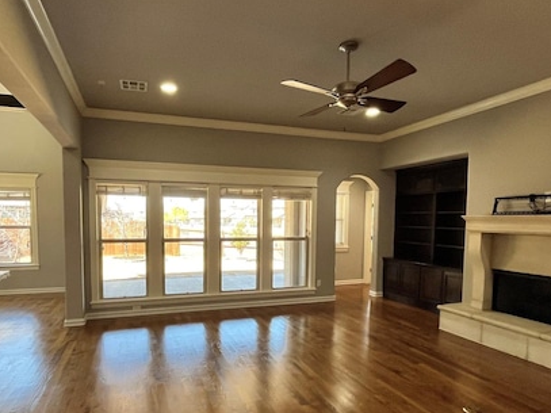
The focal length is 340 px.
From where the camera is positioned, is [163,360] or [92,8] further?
[163,360]

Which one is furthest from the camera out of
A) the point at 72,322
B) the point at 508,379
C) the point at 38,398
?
the point at 72,322

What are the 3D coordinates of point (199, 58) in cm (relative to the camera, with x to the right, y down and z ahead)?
(-82, -150, 370)

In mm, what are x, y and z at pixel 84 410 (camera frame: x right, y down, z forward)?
(-1546, 1650, 2475)

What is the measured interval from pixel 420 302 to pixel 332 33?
493cm

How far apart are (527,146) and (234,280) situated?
458cm

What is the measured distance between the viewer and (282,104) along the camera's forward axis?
5164mm

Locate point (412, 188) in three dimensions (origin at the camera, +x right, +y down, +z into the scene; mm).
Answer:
(2624, -281, 7115)

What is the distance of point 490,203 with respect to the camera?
5044 mm

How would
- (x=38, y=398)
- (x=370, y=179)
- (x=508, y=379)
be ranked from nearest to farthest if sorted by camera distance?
(x=38, y=398)
(x=508, y=379)
(x=370, y=179)

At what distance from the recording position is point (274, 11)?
2.93 meters

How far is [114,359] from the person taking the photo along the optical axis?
11.4ft

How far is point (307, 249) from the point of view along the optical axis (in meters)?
6.55

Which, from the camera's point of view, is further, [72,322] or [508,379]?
[72,322]

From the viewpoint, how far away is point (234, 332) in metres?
4.54

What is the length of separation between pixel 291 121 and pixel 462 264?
380cm

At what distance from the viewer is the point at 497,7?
3009 mm

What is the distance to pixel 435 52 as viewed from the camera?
3746mm

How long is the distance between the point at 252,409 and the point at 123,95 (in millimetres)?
4160

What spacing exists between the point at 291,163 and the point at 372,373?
3.97m

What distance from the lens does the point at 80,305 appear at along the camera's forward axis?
4.68 meters

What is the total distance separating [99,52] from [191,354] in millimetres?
3323

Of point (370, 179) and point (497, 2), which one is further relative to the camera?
point (370, 179)
